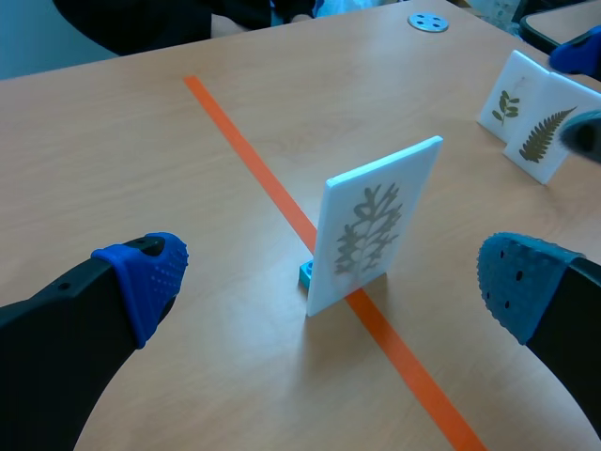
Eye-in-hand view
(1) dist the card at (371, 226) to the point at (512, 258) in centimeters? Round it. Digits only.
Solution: 16
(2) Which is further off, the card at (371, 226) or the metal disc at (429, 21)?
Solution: metal disc
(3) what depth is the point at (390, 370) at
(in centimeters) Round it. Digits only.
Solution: 28
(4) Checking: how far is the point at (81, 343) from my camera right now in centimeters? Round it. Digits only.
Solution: 7
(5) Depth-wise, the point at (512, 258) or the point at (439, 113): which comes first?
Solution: point at (512, 258)
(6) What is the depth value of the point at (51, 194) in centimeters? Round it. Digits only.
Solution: 36
